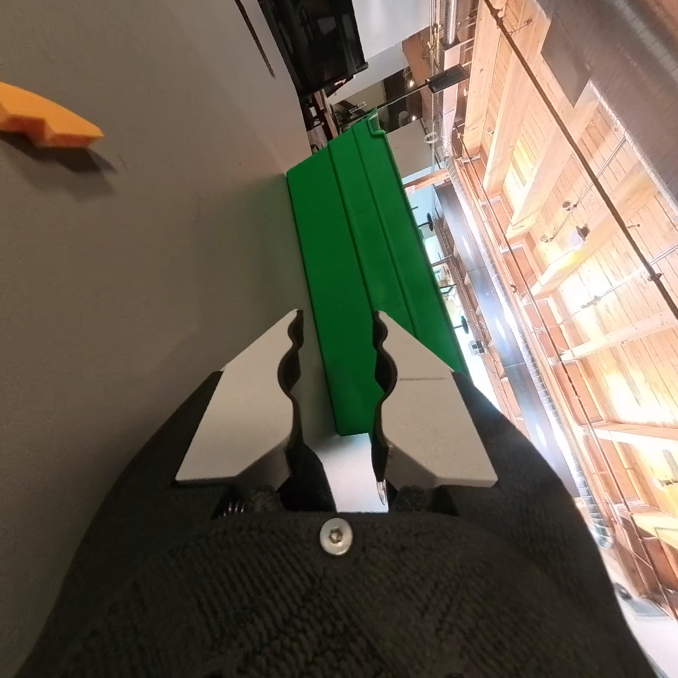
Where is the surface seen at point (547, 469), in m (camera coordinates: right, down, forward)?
(0.048, 0.030, 0.065)

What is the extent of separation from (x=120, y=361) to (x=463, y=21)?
7.110 meters

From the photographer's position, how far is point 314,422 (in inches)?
7.31

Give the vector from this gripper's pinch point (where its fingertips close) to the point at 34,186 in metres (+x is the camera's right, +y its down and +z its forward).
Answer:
(-0.075, -0.024, -0.083)

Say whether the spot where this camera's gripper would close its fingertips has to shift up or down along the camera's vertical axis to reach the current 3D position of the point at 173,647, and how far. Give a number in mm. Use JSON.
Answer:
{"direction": "down", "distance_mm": 56}

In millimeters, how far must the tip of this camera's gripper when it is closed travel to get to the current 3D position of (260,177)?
146

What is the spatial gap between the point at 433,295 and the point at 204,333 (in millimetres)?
154

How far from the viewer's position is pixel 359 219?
24.4 centimetres

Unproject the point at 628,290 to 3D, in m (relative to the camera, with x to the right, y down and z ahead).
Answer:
(3.562, -0.597, 3.497)

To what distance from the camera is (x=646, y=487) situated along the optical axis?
4.265 meters

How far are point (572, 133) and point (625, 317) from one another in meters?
2.404

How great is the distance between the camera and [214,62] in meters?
0.201

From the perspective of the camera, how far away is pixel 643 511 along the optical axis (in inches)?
165.22

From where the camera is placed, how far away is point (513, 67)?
150.52 inches

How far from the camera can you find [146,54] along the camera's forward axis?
0.128m

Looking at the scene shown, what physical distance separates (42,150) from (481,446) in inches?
5.33

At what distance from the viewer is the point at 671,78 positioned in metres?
1.686

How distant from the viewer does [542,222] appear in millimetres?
4907

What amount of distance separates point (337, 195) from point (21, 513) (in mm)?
270

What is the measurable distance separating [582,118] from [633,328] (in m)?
2.459

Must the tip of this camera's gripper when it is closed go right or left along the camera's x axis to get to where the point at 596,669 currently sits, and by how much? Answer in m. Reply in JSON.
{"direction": "right", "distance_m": 0.034}

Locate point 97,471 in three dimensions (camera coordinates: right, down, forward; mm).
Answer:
(-55, 30, 65)

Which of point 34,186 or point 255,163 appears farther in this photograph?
point 255,163

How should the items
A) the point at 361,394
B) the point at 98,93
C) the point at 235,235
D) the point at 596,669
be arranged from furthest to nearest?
the point at 361,394, the point at 235,235, the point at 98,93, the point at 596,669

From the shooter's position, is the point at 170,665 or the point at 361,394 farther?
the point at 361,394

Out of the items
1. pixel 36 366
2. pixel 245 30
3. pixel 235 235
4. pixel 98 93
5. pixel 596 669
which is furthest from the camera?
pixel 245 30

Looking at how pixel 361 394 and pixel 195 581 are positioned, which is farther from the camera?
pixel 361 394
